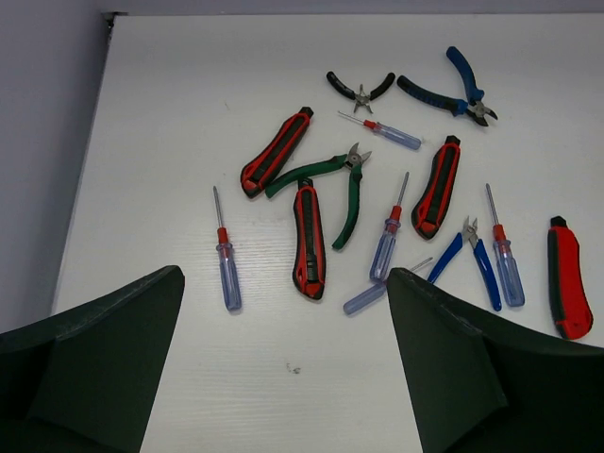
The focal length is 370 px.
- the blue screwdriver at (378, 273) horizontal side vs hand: right
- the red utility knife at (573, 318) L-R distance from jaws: right 319 millimetres
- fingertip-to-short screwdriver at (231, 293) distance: 296 millimetres
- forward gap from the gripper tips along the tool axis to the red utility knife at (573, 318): 108 millimetres
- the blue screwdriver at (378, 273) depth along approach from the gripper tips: 160 millimetres
